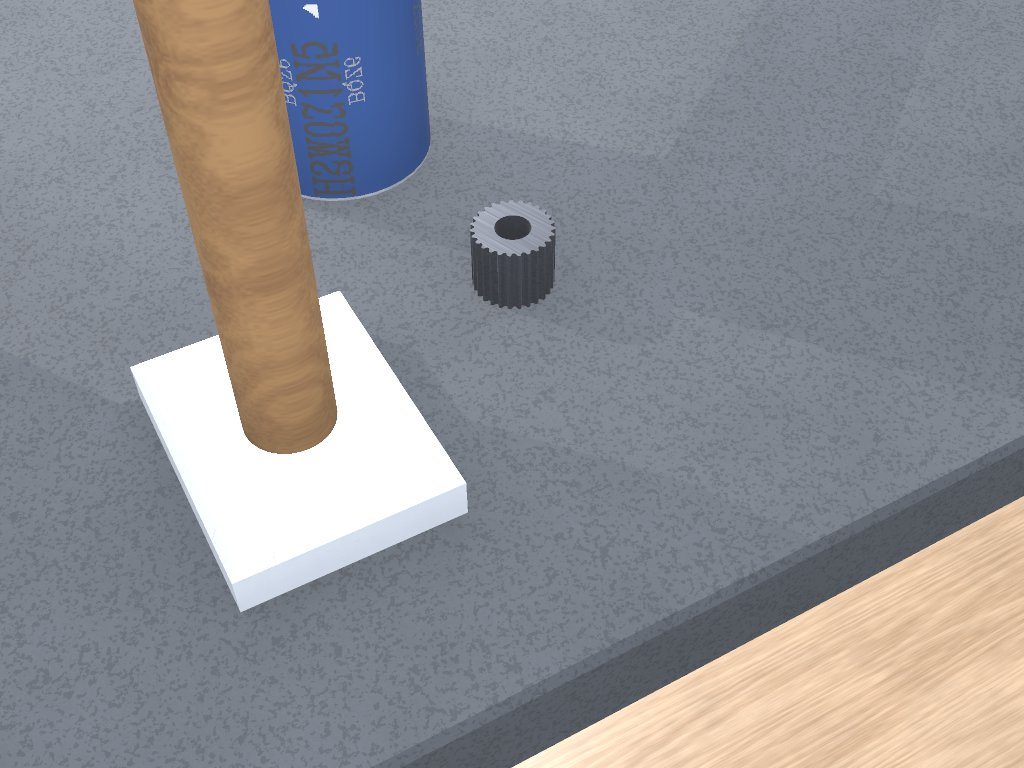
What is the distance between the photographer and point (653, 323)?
33.8cm

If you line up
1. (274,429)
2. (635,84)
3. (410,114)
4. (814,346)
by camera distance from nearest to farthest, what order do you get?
(274,429) → (814,346) → (410,114) → (635,84)

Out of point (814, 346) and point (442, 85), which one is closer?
point (814, 346)

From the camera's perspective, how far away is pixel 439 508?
28.8 centimetres

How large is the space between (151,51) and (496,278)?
136mm

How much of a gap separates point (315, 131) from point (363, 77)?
2.1 cm

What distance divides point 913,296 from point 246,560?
0.190 m

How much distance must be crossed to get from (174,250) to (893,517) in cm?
20.6

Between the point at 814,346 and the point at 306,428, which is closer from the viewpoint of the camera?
the point at 306,428

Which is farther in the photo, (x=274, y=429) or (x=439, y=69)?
(x=439, y=69)

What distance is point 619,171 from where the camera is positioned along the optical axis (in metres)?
0.381

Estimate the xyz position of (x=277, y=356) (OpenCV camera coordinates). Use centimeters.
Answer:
(-4.9, -0.6, 26.7)

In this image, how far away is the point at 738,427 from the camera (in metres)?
0.314

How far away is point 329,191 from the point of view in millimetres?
365

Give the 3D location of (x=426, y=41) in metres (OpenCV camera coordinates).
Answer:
(-0.029, -0.115, 0.429)

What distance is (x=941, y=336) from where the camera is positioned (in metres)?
0.334

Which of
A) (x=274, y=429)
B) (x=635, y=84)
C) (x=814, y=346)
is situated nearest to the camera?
(x=274, y=429)

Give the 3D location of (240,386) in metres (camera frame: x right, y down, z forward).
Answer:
(-0.059, 0.001, 0.277)

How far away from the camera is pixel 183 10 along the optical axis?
0.206 m

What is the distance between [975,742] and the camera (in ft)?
3.197

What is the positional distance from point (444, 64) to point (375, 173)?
7.4 centimetres

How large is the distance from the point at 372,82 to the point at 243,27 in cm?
13.2

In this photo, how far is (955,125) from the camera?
0.395 metres
